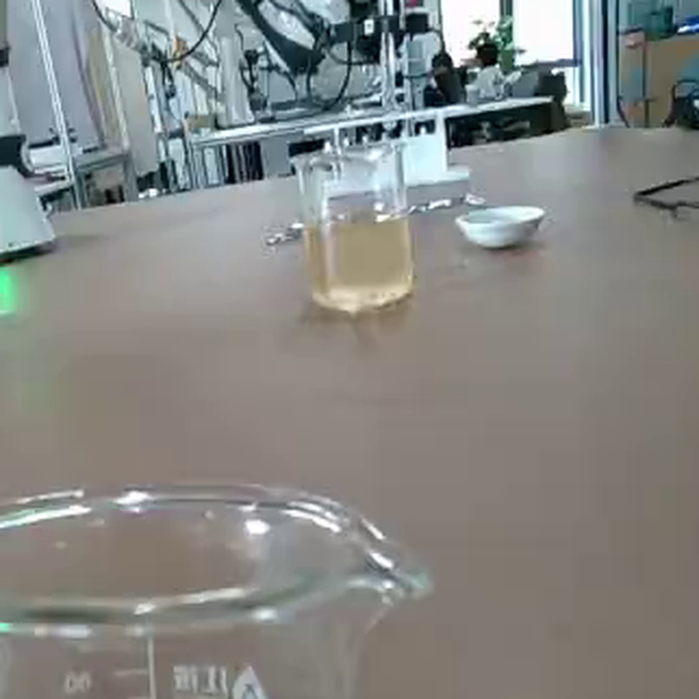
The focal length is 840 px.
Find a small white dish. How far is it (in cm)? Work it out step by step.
Pixel: (493, 229)
Edges: (461, 227), (537, 227)
Size in pixels = 537 − 461 = 76 px
Real size ≈ 5.8 cm
Distance = focal length × real size / size in pixels = 840 × 5.8 / 76 = 64.1 cm
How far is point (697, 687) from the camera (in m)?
0.186
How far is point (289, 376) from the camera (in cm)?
44.7
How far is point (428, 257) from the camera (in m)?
0.691
